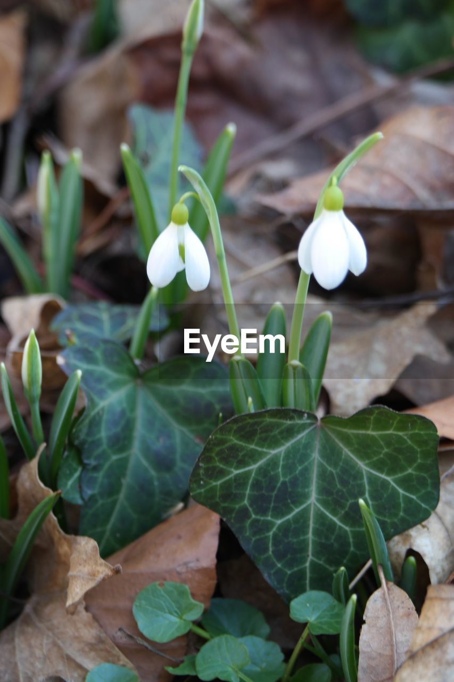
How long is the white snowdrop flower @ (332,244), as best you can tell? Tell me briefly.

Best guess, 20 millimeters.

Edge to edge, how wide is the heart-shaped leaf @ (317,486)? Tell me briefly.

Just about 53 millimeters.

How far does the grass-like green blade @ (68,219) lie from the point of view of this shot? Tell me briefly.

316 millimeters, roughly.

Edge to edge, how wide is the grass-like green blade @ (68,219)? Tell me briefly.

Close to 6 millimeters.

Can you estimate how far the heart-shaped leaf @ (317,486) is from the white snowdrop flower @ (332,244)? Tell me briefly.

Estimated: 59 millimeters.

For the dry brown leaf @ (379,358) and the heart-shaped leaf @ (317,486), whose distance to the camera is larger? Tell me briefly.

The dry brown leaf, by depth.

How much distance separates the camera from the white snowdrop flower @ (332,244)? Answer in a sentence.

That's 199 millimeters.

